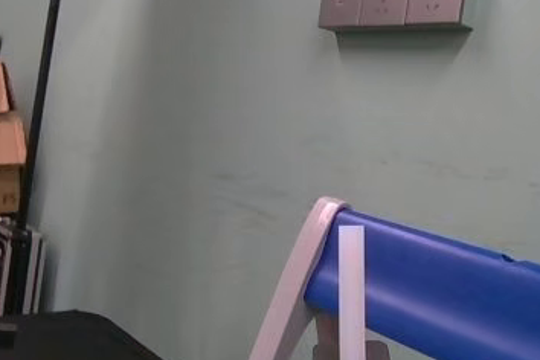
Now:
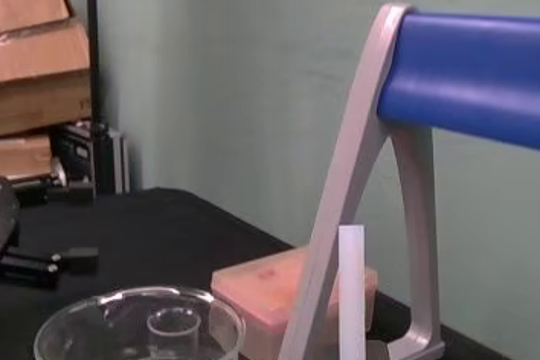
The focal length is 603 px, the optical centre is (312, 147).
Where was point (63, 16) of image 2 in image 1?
[2, 109]
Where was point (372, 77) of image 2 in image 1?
[304, 263]
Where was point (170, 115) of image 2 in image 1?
[96, 223]
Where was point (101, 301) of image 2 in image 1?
out of view
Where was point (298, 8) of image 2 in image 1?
[240, 143]
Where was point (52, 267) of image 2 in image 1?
out of view
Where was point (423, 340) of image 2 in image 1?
out of view
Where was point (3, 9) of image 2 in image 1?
out of view
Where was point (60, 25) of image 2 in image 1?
out of view
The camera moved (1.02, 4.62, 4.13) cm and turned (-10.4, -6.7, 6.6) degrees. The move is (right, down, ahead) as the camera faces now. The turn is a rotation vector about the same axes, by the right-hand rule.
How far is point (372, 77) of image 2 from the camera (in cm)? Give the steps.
In image 1: (304, 263)
Lens distortion: small
With the camera's turn undone = (304, 263) rotated by (10.4, 6.7, -6.6) degrees = (381, 149)
Shift in y = 149 - 77 = 72 px
Pixels from centre = 149 - 147 = 2 px
Depth = (focal length * move down - pixels from centre * move ahead) / shift = (603 * 4.62 - 2 * 4.13) / 72 = (2785.86 - 8.26) / 72 = 2777.6 / 72 = 38.6 cm
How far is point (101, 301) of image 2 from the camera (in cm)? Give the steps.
In image 1: out of view, so can't triangulate
Estimated depth ~ 31.2 cm
